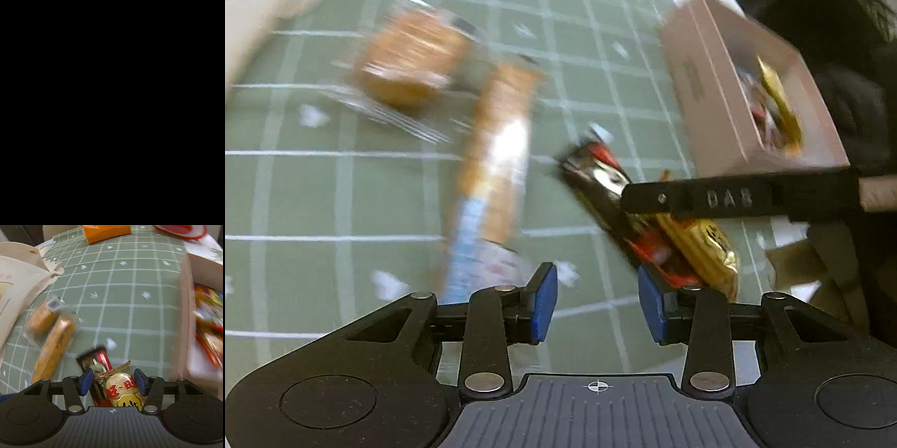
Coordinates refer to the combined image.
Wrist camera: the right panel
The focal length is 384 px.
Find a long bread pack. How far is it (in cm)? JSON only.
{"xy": [492, 168], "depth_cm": 19.5}
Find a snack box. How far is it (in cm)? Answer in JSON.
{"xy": [723, 96], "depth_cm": 30.4}
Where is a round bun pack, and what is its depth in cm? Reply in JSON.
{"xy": [410, 60], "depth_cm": 18.7}
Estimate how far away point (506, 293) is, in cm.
9.8
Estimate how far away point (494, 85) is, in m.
0.218
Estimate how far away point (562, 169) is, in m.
0.250
